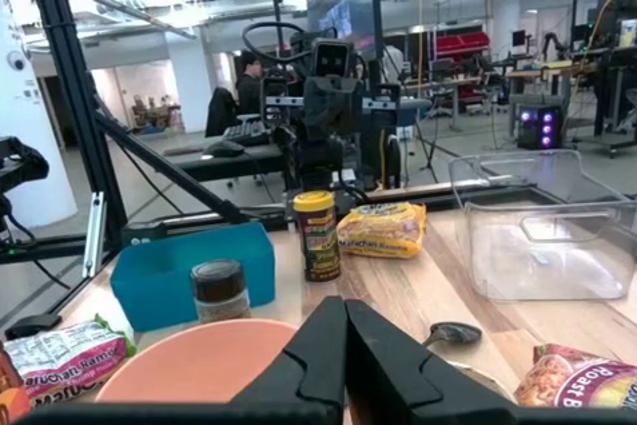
Q1. Between the yellow lid at (314,201) and the ramen packet at (576,380), which sits closer to the robot's fingertips?
A1. ramen packet

Q2. Does the gripper move toward the jar at (219,292) when it travels right?
A2. Nope.

Q3. When the jar at (219,292) is moved over to the yellow lid at (314,201), does it end up farther from the camera or closer to it?
A3. farther

